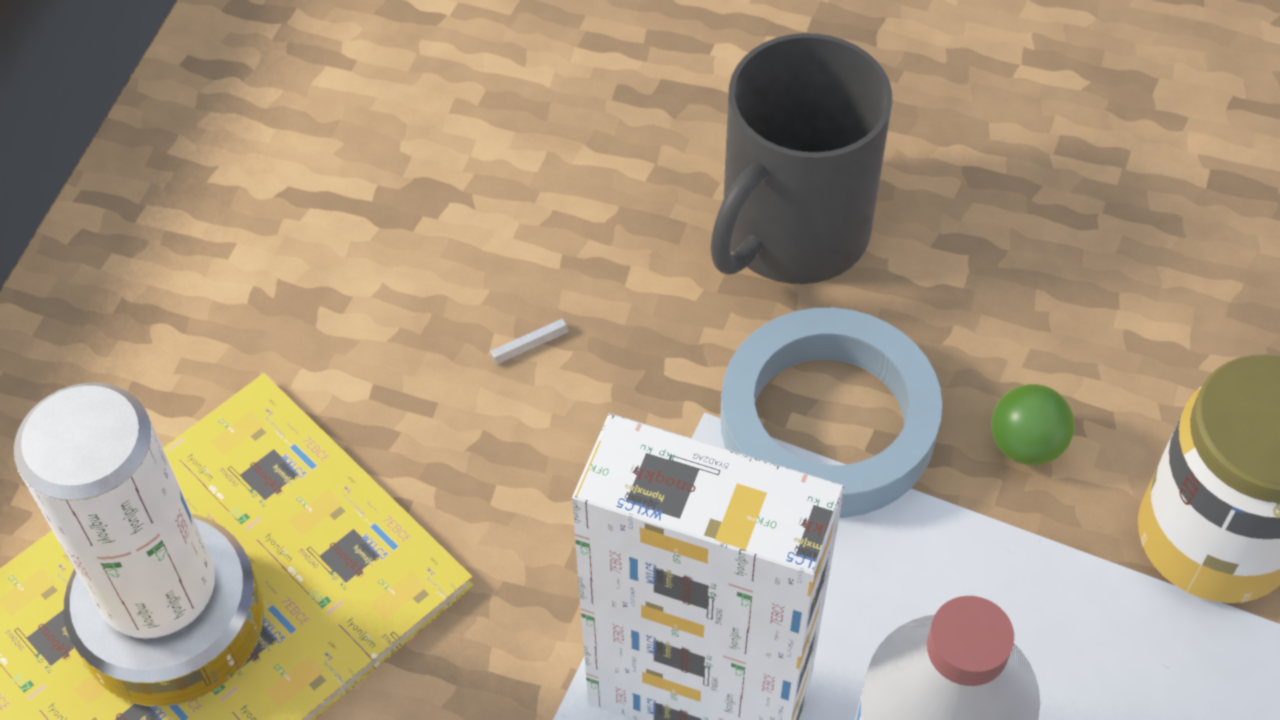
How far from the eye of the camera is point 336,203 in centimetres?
101.0

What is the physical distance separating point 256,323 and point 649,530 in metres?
0.357

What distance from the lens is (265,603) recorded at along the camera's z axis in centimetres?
86.8

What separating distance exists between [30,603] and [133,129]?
0.297 m

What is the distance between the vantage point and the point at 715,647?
29.49 inches

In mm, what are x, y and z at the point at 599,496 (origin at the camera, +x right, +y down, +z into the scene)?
(-15, 50, 686)

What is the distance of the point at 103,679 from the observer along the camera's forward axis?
826 millimetres

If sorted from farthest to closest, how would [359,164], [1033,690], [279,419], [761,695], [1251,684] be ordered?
[359,164] → [279,419] → [1251,684] → [761,695] → [1033,690]

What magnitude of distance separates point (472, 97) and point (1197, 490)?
1.517 feet

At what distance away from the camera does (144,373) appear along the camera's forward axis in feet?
3.120

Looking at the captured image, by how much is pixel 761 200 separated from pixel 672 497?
0.927 ft

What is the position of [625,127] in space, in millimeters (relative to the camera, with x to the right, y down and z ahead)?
(-8, -130, 1038)

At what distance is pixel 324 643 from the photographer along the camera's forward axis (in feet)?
2.811

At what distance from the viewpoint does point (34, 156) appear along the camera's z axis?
1078mm

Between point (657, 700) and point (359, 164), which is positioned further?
point (359, 164)

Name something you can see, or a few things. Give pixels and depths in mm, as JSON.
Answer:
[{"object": "box", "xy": [699, 577], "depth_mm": 703}]

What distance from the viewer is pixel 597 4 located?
109.0cm

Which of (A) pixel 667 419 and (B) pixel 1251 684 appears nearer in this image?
(B) pixel 1251 684
